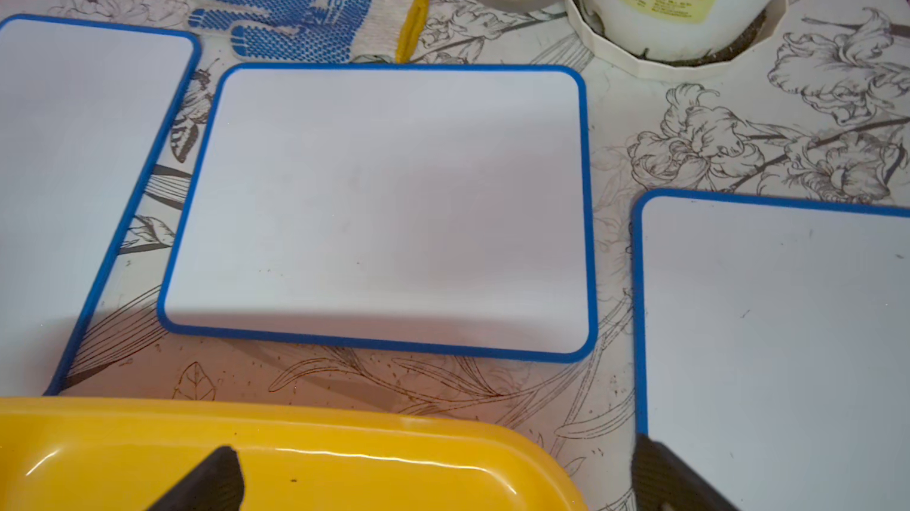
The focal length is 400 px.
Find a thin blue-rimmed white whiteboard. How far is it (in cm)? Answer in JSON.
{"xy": [385, 221], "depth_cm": 29.4}
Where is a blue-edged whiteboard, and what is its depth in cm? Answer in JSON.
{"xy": [827, 360], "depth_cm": 24.1}
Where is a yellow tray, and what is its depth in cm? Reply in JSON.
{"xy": [393, 509], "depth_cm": 23.6}
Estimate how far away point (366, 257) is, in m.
0.287
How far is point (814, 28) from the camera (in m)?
0.315
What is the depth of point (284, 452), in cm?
25.0
